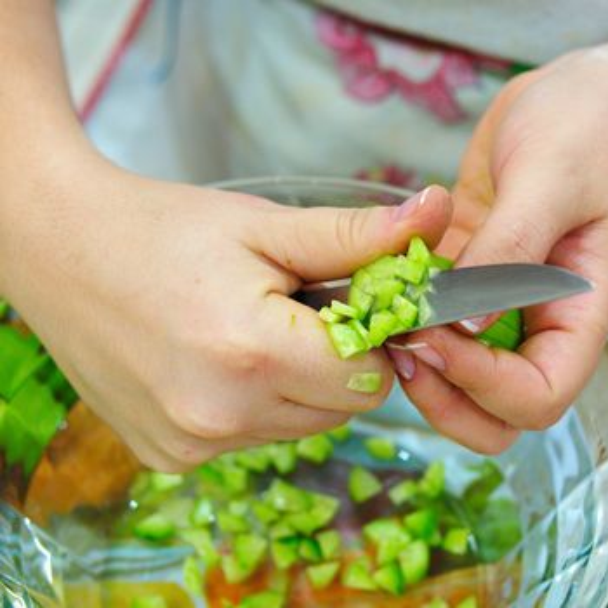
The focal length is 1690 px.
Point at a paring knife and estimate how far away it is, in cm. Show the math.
Pixel: (473, 289)
Opposite edges: (299, 299), (591, 285)
Apparent size = √((591 − 299)² + (299 − 285)²) = 292 px
Real size ≈ 9.5 cm
Distance = focal length × real size / apparent size = 1690 × 9.5 / 292 = 55.0 cm
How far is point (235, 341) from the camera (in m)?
0.554
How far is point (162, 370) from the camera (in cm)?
57.9
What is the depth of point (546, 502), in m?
0.685
